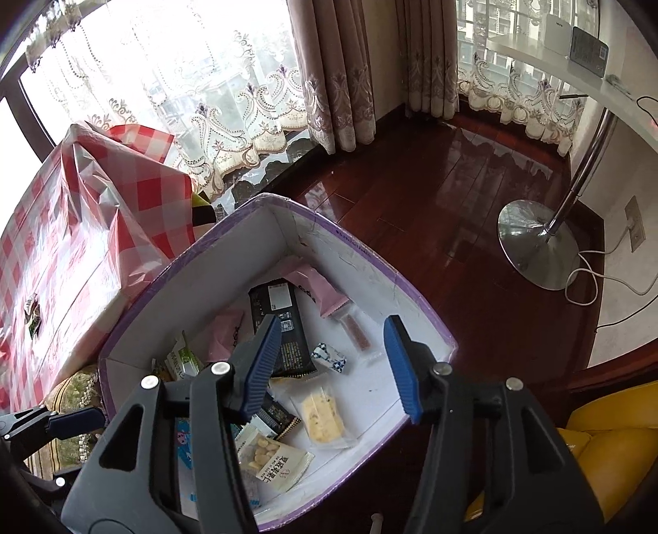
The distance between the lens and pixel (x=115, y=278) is 0.20 m.
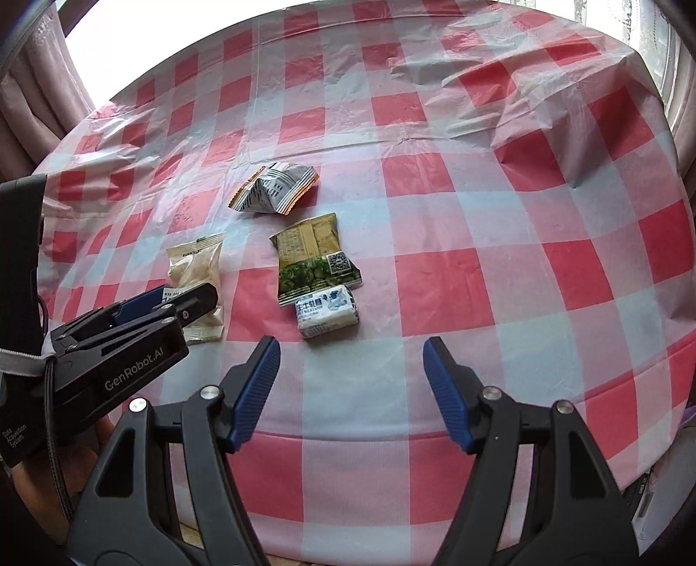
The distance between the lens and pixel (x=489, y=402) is 0.07 m.
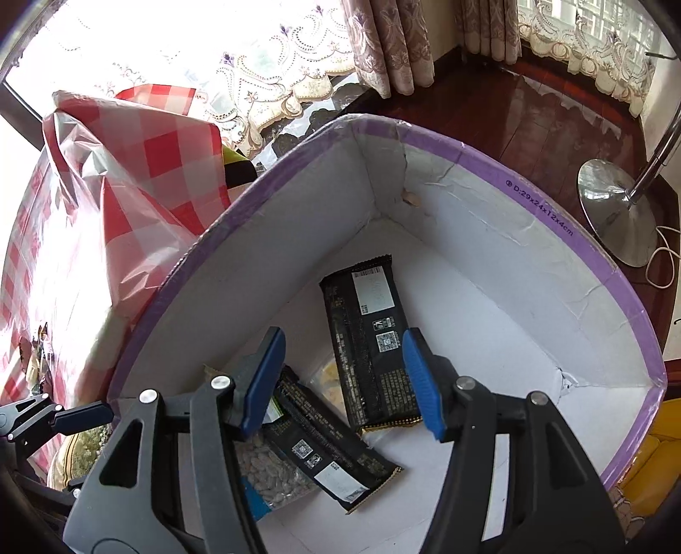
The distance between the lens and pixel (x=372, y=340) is 0.18 m.
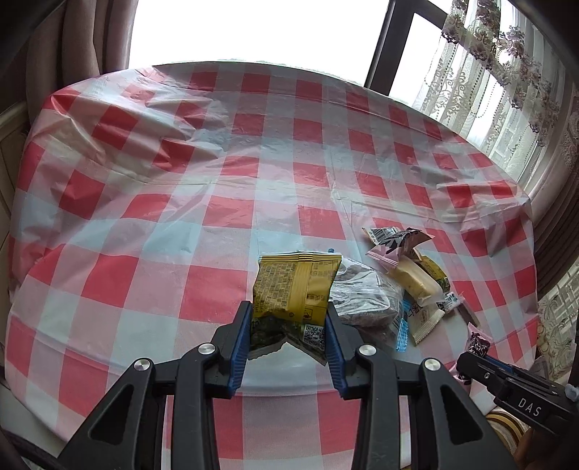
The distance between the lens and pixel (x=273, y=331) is 0.11 m.
